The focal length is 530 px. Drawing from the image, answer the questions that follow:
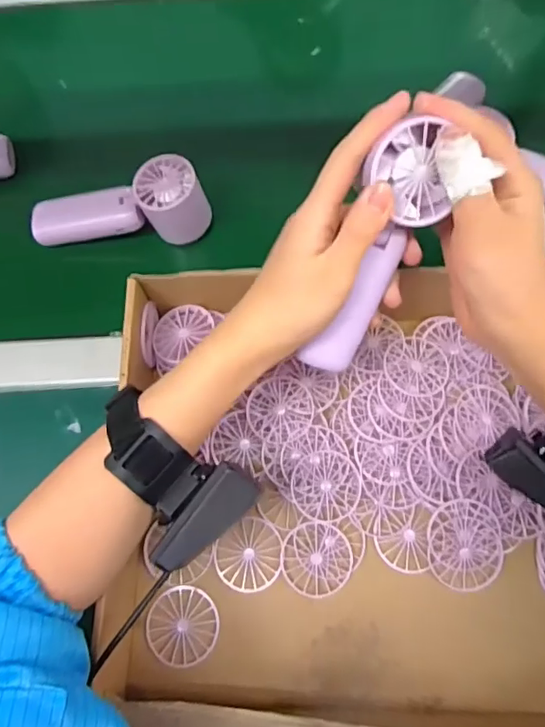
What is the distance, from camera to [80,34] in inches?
39.40

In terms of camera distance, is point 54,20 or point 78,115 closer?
point 54,20

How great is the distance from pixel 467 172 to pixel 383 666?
1.027 feet

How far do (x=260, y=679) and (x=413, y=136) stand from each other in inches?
13.70

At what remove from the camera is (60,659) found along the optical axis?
25.5 centimetres

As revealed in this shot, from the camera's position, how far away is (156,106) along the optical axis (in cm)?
112.8

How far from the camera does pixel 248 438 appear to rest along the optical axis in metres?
0.40

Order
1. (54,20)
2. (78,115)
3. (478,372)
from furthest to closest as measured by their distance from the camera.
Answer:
(78,115)
(54,20)
(478,372)

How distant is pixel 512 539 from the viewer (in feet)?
1.23

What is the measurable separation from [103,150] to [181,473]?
3.392 feet

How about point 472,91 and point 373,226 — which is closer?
point 373,226

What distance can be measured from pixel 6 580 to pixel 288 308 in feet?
0.66

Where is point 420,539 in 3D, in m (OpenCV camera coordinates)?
(0.107, 0.127, 0.379)

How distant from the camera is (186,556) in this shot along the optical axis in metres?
0.30

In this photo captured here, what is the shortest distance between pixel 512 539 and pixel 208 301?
0.931 ft

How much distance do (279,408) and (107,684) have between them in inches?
8.65

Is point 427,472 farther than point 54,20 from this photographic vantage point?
No

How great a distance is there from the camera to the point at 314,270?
0.29 meters

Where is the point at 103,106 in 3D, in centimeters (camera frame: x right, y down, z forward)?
(-34.8, -52.8, 108.5)

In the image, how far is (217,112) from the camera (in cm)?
116.0

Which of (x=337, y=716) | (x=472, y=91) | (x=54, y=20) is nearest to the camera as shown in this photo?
(x=337, y=716)

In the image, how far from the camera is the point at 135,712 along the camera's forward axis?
0.981 ft

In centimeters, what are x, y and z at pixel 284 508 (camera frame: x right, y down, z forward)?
(0.9, 10.7, 39.0)
